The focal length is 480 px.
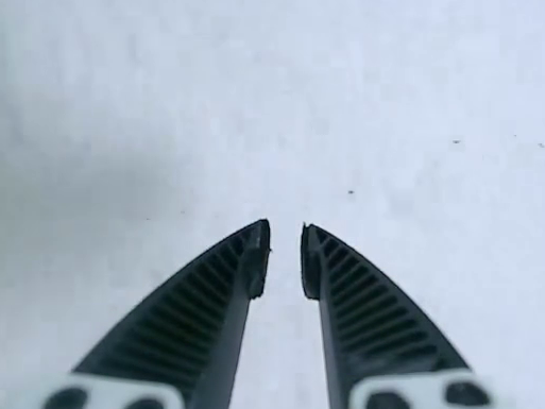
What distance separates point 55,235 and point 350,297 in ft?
0.432

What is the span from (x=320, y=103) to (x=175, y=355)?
138 millimetres

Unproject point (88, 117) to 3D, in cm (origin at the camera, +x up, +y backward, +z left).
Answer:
(3.5, -19.2, 7.3)

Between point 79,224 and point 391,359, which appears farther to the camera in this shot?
point 79,224

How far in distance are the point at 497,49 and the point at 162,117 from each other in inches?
6.06

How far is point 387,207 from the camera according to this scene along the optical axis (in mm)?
209

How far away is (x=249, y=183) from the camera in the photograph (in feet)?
0.657

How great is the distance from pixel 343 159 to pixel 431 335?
12.1 centimetres

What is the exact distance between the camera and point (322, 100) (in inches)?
8.04

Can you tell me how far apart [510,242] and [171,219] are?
0.151 meters

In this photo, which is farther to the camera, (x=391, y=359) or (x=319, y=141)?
(x=319, y=141)

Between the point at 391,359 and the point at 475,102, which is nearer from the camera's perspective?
the point at 391,359

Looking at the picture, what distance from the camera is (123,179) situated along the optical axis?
194 millimetres

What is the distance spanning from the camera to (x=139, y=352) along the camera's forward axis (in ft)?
0.300

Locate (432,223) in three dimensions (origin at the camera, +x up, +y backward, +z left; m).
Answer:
(-0.009, -0.213, -0.071)

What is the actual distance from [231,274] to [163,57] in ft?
0.381

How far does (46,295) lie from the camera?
0.190 meters

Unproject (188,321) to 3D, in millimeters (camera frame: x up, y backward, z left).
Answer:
(-24, -100, 17)

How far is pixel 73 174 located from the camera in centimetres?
19.2

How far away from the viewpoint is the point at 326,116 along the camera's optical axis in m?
0.204

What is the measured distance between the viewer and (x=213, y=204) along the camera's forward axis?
0.650 ft
